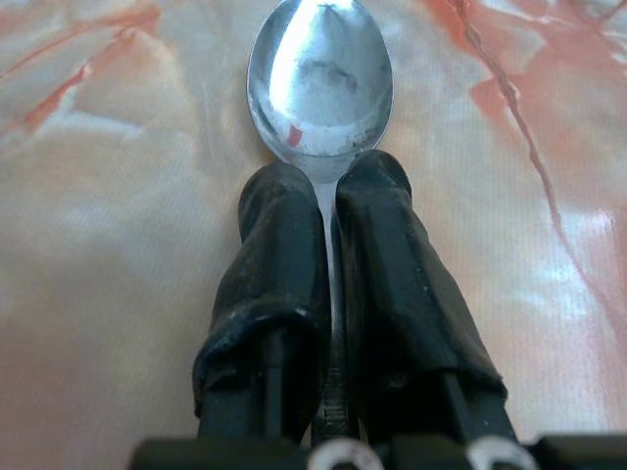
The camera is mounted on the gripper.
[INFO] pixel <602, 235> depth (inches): 3.8
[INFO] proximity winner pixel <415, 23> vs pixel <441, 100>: pixel <441, 100>
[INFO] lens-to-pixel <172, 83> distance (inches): 4.5
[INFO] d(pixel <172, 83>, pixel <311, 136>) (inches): 1.7
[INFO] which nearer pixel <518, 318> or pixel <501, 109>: pixel <518, 318>
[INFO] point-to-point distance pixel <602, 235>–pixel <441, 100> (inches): 2.1
